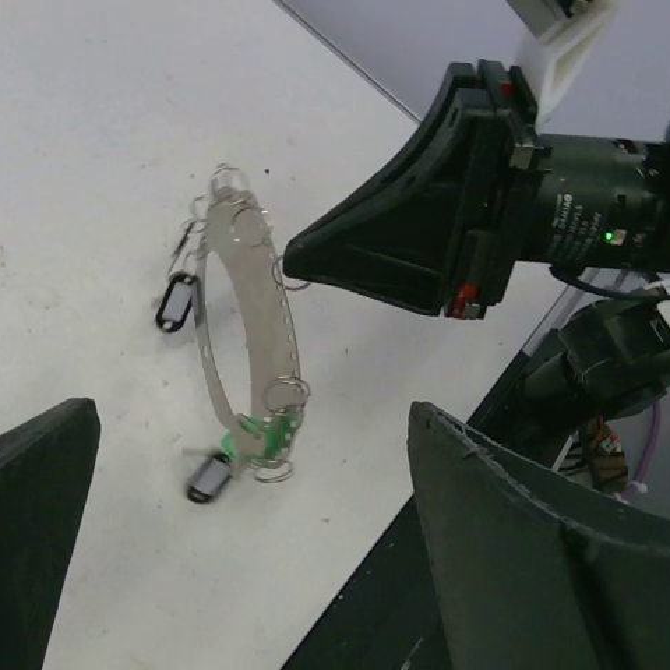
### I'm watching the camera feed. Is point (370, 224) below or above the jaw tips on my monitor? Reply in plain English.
In the photo, point (370, 224) is above the jaw tips.

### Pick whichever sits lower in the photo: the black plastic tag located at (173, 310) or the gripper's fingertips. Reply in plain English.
In the photo, the gripper's fingertips appear lower than the black plastic tag located at (173, 310).

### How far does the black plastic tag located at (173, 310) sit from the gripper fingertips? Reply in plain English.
The black plastic tag located at (173, 310) lies roughly 0.343 meters from the fingertips.

